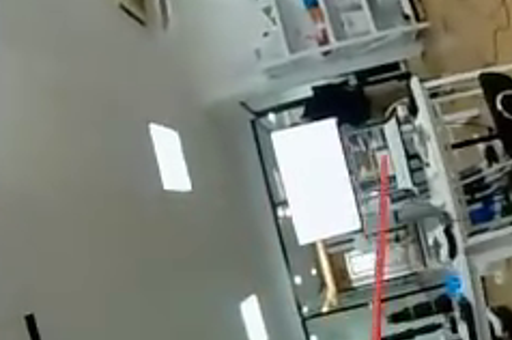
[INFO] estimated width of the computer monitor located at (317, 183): 33.6 cm.
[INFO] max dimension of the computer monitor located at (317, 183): 59.6 cm.
